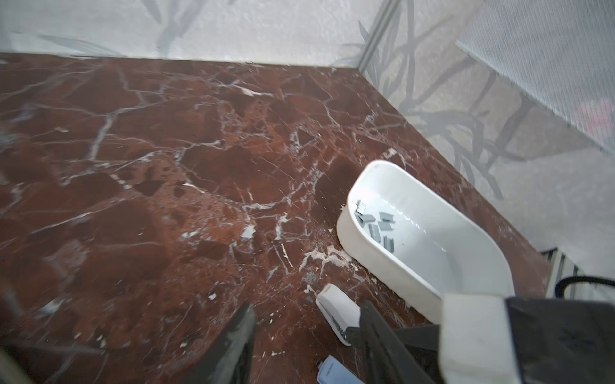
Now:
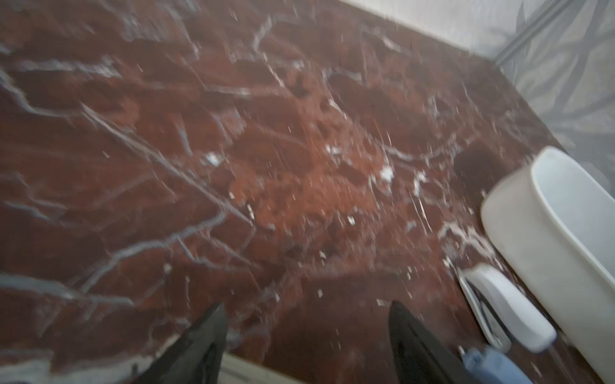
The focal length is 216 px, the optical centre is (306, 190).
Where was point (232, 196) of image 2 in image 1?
[77, 335]
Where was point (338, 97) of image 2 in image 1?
[194, 174]
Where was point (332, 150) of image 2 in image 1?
[189, 234]
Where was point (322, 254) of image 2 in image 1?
[182, 344]
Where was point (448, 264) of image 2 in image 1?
[308, 290]
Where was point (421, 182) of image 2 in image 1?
[283, 225]
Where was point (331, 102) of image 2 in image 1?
[186, 182]
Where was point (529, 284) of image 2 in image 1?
[376, 275]
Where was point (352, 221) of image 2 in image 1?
[213, 296]
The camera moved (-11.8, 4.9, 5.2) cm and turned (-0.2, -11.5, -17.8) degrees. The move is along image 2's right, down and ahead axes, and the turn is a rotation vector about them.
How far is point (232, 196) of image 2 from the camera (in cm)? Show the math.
Match in image 1: (77, 335)
Lens distortion: small, but non-square pixels can throw off triangulation
Depth ≈ 16.1 cm
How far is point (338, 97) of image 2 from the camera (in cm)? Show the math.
Match in image 1: (194, 174)
Lens distortion: small
With the camera's turn undone = (194, 174) rotated by (0.2, 11.5, 17.8) degrees = (253, 150)
Parallax in x = 253 - 338 = -85 px
Pixels from centre = 253 - 306 = -53 px
Depth = (focal length * move right - pixels from centre * move ahead) / parallax = (216 * (-11.8) - (-53) * 5.2) / (-85) = (-2548.8 - (-275.6)) / (-85) = -2273.2 / (-85) = 26.7 cm
